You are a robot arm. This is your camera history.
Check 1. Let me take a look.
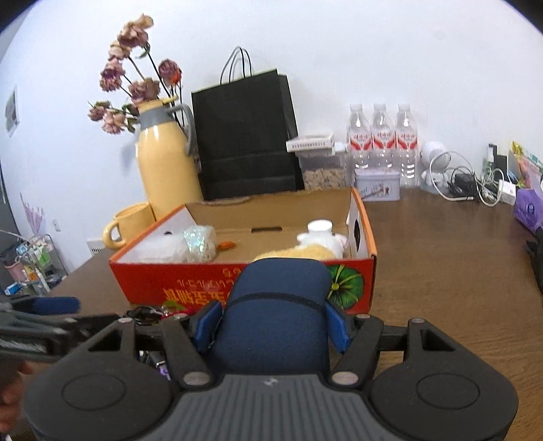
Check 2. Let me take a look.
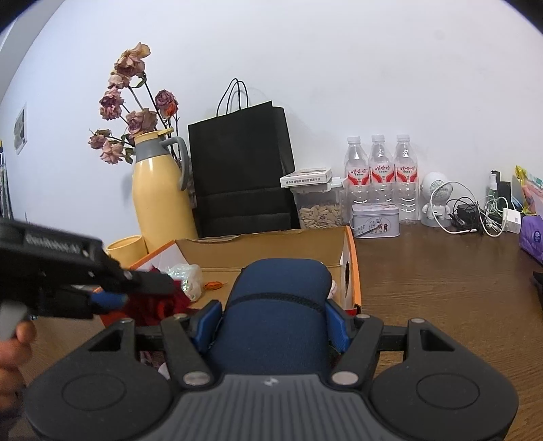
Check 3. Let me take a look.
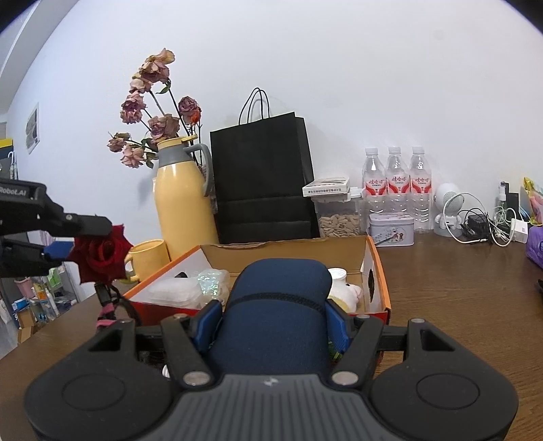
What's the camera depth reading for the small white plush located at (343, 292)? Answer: 0.282 meters, roughly.
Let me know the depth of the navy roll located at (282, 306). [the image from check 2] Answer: The camera is 0.113 meters from the navy roll located at (282, 306).
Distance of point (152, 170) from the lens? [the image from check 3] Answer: Its depth is about 0.848 meters.
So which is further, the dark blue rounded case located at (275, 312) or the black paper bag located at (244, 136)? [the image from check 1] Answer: The black paper bag, by depth.
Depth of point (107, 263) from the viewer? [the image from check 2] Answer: It's roughly 0.126 meters from the lens.
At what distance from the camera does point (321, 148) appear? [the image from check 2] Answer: Maybe 0.612 meters.
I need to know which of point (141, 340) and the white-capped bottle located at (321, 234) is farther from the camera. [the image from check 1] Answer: The white-capped bottle located at (321, 234) is further.
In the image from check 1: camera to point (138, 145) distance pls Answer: It's roughly 0.509 meters from the lens.
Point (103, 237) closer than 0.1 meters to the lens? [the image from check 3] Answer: no
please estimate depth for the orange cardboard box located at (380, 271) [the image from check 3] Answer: Close to 0.270 meters.
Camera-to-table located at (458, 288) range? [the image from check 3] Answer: I'd estimate 0.312 meters.
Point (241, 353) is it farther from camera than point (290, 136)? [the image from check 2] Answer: no
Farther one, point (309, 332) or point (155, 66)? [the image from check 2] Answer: The more distant is point (155, 66).
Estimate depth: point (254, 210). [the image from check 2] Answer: Somewhere near 0.602 meters.
